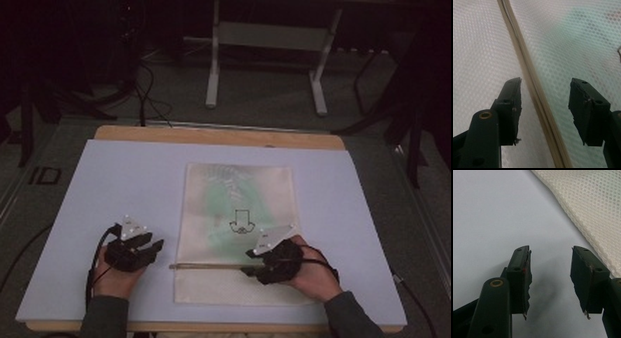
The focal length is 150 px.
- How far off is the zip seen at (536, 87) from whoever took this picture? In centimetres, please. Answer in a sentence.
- It's 14.9 cm away.
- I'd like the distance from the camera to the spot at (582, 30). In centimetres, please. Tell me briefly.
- Close to 17.4 cm.
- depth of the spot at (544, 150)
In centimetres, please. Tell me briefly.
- Roughly 13.2 cm from the viewpoint.
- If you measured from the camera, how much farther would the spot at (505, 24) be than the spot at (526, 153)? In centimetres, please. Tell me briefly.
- 4.2 cm more distance.
